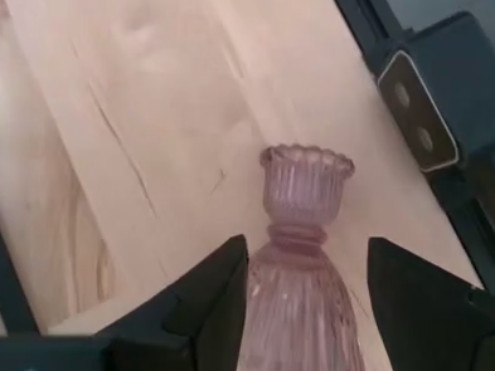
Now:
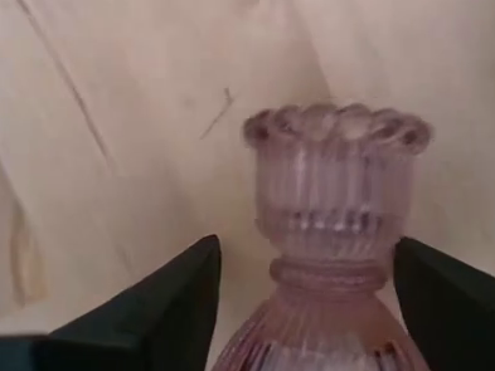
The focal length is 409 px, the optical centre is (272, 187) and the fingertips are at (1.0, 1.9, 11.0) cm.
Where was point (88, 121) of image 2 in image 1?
[144, 191]
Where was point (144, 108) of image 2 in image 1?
[176, 187]
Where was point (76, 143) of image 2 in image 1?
[139, 207]
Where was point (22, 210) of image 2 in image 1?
[105, 243]
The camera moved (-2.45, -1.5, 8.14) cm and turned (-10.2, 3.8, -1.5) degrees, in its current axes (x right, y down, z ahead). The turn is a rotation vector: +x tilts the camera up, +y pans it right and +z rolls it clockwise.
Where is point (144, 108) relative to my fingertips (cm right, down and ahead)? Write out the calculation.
In image 1: (176, 187)
Lens distortion: small
Corrected for the turn = (176, 187) rotated by (10.2, -3.8, 1.5) degrees = (146, 110)
Disparity in x = 146 − 144 = 2 px, too small to triangulate
Depth ≈ 10.4 cm
Right of the camera = (x − centre x) × depth ÷ focal length = (144 − 272) × 10.4 ÷ 409 = -3.3 cm
Down from the camera = (y − centre y) × depth ÷ focal length = (108 − 187) × 10.4 ÷ 409 = -2.0 cm
From the fingertips = (right, down, depth) − fingertips = (-3.3, -2.0, 10.4) − (1.0, 1.9, 11.0) = (-4.3, -3.9, -0.6) cm
Between the fingers? no
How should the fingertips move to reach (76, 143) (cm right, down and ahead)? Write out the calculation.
In image 1: (139, 207)
Lens distortion: small
Corrected for the turn = (139, 207) rotated by (10.2, -3.8, 1.5) degrees = (107, 129)
Disparity in x = 107 − 76 = 31 px
Pixels from centre = 107 − 272 = -165 px
Depth = (focal length × move right − pixels from centre × move ahead) ÷ disparity = (409 × (-2.45) − (-165) × 8.14) ÷ 31 = (-1002.05 − (-1343.1)) ÷ 31 = 341.05 ÷ 31 = 11.0 cm
Right of the camera = (x − centre x) × depth ÷ focal length = (76 − 272) × 11.0 ÷ 409 = -5.3 cm
Down from the camera = (y − centre y) × depth ÷ focal length = (143 − 187) × 11.0 ÷ 409 = -1.2 cm
From the fingertips = (right, down, depth) − fingertips = (-5.3, -1.2, 11.0) − (1.0, 1.9, 11.0) = (-6.3, -3.1, 0.0) cm
Between the fingers? no
